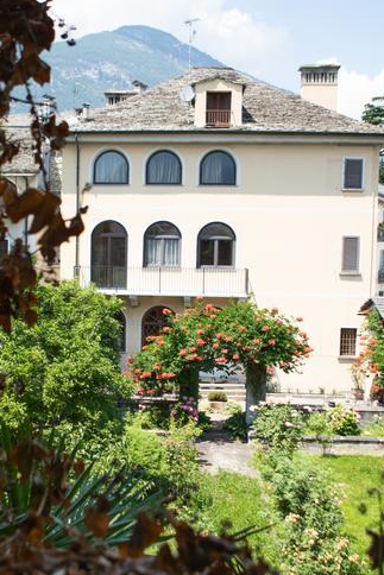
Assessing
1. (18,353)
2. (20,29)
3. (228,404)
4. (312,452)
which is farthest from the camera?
(228,404)

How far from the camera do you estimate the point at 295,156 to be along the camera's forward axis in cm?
1503

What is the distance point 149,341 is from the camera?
11716 millimetres

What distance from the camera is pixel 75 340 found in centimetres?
765

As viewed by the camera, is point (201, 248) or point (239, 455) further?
point (201, 248)

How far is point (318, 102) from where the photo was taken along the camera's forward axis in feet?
47.6

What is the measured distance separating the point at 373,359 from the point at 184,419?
2.90m

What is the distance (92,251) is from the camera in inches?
591

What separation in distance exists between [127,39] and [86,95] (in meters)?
8.26

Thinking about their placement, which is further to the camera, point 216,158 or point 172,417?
point 216,158

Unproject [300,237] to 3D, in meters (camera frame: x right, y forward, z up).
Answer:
(2.02, 15.58, 0.94)

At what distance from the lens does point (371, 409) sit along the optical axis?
11353mm

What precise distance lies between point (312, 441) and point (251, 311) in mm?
2162

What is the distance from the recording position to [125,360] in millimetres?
13255

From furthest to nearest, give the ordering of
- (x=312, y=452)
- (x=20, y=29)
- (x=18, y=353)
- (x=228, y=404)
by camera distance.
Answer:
1. (x=228, y=404)
2. (x=312, y=452)
3. (x=18, y=353)
4. (x=20, y=29)

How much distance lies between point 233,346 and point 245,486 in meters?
2.65

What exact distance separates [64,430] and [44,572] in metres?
5.57

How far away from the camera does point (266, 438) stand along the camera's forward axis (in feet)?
28.7

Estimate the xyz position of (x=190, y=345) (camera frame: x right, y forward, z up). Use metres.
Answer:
(-0.02, 10.74, -0.76)

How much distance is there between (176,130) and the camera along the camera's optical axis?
14369mm

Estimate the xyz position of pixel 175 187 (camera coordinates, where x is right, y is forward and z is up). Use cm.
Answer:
(-31, 1510, 184)

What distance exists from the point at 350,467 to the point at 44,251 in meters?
8.15

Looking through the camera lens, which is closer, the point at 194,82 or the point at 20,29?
the point at 20,29
